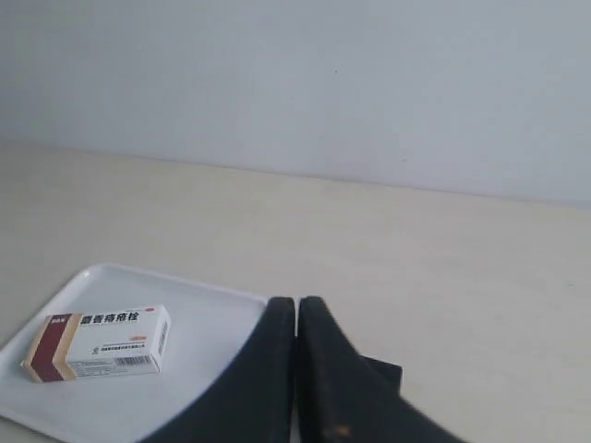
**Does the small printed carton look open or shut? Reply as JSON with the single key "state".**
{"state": "shut"}

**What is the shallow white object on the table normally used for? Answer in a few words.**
Holding or carrying items

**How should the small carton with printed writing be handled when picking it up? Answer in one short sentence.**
Grip it gently by its sides so the carton isn't crushed.

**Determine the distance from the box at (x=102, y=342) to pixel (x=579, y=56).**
About 21.7 inches

